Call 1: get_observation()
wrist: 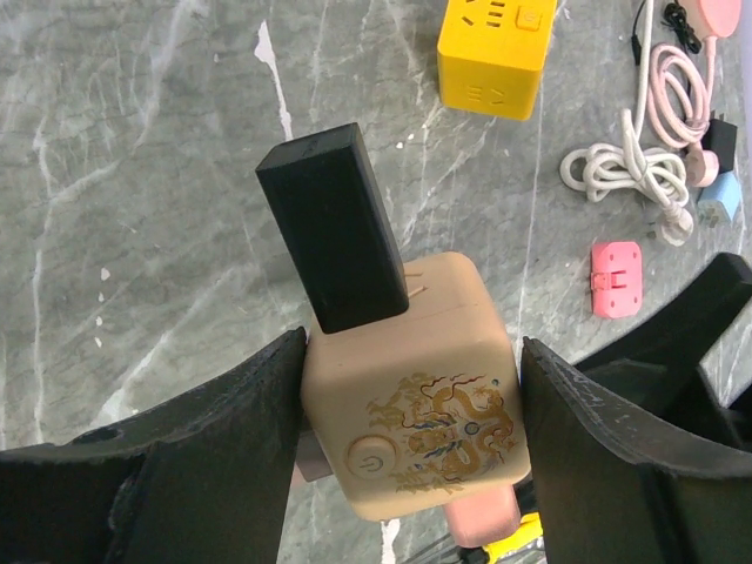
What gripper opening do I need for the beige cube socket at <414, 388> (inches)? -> 2.1 inches
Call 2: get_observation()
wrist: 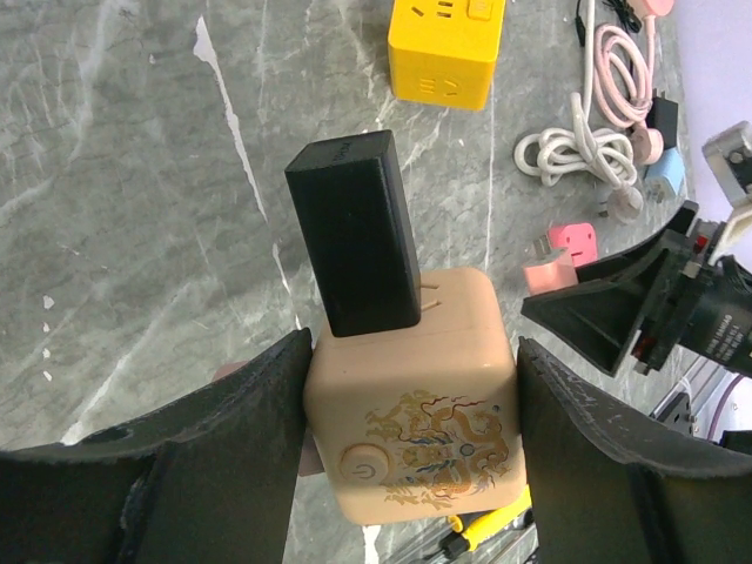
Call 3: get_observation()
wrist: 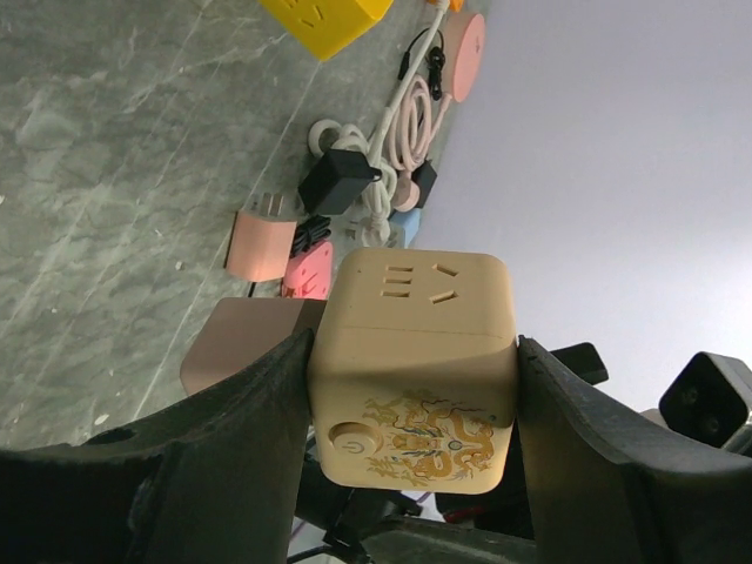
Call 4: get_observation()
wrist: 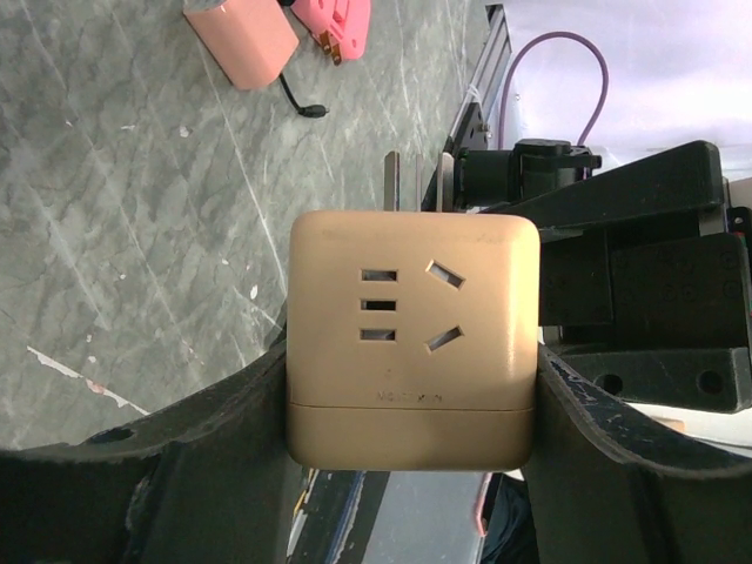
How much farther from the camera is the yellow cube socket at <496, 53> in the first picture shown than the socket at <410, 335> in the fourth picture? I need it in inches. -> 6.4 inches
